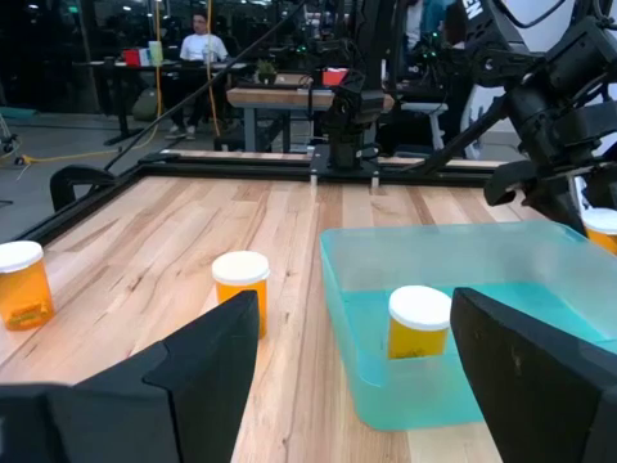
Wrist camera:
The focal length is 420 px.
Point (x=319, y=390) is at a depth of 12.2 inches.
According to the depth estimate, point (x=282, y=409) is 11.6 inches from the camera.
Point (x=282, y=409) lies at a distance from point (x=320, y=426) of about 1.2 inches.
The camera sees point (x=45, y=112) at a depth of 159.1 inches.
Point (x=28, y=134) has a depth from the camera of 158.9 inches.
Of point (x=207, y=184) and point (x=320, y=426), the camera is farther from point (x=207, y=184).
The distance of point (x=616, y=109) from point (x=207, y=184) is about 23.5 inches.
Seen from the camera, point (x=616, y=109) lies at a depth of 15.9 inches.
